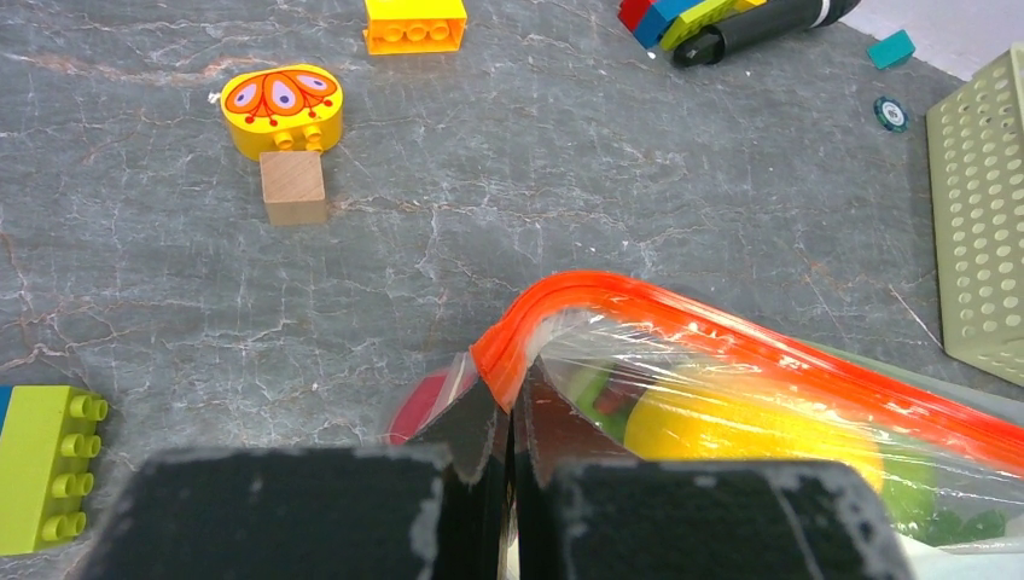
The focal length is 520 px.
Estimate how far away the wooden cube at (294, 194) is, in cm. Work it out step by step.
True span ≈ 3.9 cm
Endpoints: (290, 151), (297, 223)
Span in the image = √((297 − 290)² + (223 − 151)²) = 72 px
Distance = focal length × true span ÷ span in the image = 520 × 3.9 ÷ 72 = 28.2 cm
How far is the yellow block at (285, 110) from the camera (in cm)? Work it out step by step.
True span ≈ 6.1 cm
Endpoints: (226, 119), (342, 103)
Span in the image = √((342 − 226)² + (119 − 103)²) = 117 px
Distance = focal length × true span ÷ span in the image = 520 × 6.1 ÷ 117 = 27.1 cm
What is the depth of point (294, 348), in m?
0.28
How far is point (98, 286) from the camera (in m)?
0.26
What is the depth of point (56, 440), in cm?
21.0
